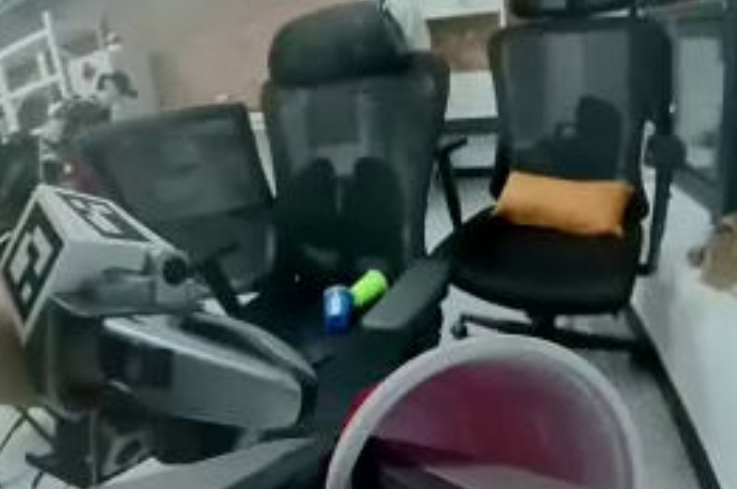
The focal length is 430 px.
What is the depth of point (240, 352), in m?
0.197
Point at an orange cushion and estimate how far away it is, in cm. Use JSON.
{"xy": [578, 206], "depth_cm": 106.5}
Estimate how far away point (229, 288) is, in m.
1.017
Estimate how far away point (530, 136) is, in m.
1.226
